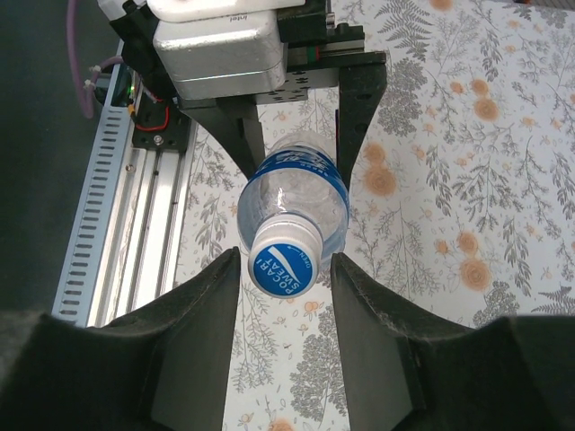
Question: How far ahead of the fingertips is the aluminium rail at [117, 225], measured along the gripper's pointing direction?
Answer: about 7.3 in

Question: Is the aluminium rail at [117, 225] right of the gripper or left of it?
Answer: left

